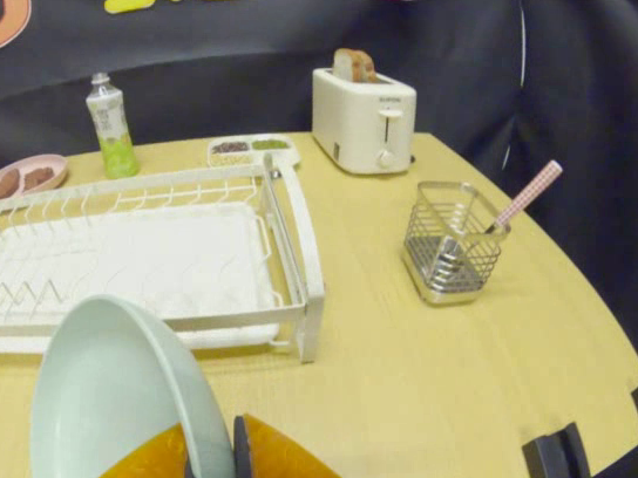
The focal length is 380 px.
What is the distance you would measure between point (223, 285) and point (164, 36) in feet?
2.150

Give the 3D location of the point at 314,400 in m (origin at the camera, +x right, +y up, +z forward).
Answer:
(0.003, -0.143, 0.272)

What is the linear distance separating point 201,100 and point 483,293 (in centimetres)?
70.0

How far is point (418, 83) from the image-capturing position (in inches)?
33.52

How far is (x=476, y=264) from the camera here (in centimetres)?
36.2

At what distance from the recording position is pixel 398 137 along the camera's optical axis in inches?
22.33

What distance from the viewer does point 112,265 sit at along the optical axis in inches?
14.66

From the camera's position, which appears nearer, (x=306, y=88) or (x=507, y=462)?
(x=507, y=462)

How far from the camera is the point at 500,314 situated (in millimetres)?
380

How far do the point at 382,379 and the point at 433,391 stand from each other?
0.157ft

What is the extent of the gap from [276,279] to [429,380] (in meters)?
0.189

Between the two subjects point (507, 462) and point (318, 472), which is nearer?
point (318, 472)

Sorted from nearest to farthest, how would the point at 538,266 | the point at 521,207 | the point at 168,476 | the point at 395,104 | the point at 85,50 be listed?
the point at 168,476 < the point at 521,207 < the point at 538,266 < the point at 395,104 < the point at 85,50

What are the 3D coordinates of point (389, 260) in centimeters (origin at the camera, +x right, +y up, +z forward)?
(8.5, -2.8, 44.4)

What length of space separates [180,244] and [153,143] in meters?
0.497

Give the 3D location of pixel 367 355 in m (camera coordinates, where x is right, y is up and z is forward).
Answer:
(0.047, -0.116, 0.321)

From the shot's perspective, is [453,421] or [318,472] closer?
[318,472]

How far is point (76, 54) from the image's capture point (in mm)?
599

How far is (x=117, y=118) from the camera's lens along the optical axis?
0.508m

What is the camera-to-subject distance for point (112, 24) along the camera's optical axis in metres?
0.587

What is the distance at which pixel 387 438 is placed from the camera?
0.800 feet

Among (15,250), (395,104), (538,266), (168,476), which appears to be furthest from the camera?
(395,104)

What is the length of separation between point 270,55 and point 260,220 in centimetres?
51.5
